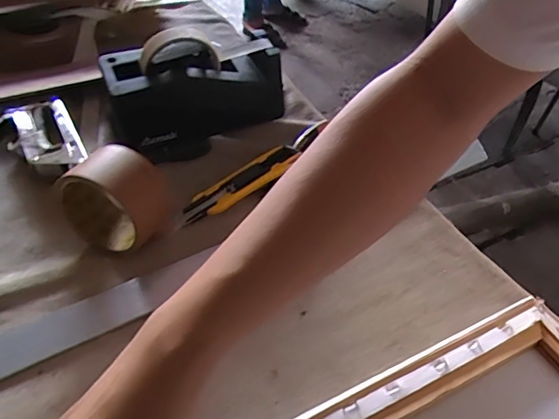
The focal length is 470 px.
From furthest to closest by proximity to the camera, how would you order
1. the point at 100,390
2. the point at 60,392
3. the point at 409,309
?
the point at 409,309
the point at 60,392
the point at 100,390

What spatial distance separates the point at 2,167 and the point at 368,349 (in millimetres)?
412

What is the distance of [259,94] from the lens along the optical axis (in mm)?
554

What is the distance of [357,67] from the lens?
272.0 centimetres

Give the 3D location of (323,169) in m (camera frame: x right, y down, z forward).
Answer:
(0.027, -0.024, 0.278)

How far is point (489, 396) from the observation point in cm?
37.3

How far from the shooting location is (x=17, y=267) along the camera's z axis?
1.338ft

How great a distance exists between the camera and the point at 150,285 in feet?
1.34

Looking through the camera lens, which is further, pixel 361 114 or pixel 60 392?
pixel 60 392

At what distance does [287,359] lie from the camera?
37.0 cm

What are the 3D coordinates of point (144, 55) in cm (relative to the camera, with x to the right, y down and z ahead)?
(-14.5, -16.4, 49.9)

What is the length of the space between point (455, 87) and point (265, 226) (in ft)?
0.48

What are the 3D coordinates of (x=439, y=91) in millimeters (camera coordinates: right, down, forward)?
(98, -73, 286)

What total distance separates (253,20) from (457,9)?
8.121 feet

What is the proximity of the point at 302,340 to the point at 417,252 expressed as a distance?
16.6 cm

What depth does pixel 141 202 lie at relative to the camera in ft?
1.32

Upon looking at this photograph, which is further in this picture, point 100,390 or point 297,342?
point 297,342

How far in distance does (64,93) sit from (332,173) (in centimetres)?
42.5

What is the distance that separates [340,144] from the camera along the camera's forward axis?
0.28m

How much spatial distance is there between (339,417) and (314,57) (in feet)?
7.94

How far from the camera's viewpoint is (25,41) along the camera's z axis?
0.62m

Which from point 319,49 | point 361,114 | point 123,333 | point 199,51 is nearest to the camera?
point 361,114

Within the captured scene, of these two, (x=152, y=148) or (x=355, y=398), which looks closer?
(x=355, y=398)
